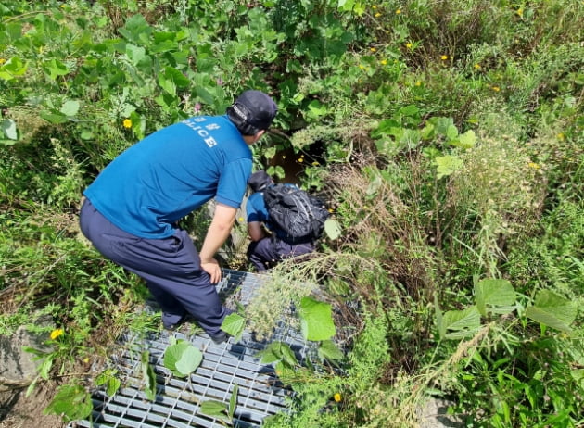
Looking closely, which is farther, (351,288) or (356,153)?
(356,153)

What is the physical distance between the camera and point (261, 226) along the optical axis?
2.63 m

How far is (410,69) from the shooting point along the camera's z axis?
3346 mm

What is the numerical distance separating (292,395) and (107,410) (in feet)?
2.94

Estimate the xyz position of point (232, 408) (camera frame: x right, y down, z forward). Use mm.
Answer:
(-253, 821, 1563)

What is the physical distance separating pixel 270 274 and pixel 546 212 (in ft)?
5.24

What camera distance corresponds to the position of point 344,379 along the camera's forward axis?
151 cm

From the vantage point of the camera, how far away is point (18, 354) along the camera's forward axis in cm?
199

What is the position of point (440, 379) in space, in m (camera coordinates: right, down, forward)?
(0.59, 0.65, 1.46)

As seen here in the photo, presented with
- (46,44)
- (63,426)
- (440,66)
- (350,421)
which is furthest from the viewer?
(440,66)

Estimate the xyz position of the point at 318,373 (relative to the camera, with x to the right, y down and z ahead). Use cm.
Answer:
(12, 70, 162)

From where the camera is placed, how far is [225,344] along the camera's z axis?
6.71 ft

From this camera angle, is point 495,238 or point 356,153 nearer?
point 495,238

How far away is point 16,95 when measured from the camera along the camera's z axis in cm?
247

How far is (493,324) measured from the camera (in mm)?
1460

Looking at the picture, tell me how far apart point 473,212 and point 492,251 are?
0.68 feet

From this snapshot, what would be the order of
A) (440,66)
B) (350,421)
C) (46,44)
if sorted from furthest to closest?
1. (440,66)
2. (46,44)
3. (350,421)

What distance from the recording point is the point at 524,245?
187 centimetres

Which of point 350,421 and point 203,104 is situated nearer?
point 350,421

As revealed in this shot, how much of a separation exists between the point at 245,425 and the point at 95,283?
1.25m

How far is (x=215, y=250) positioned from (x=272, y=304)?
1.69 feet

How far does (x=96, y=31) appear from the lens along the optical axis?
11.2 ft

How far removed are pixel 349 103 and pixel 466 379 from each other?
7.12ft
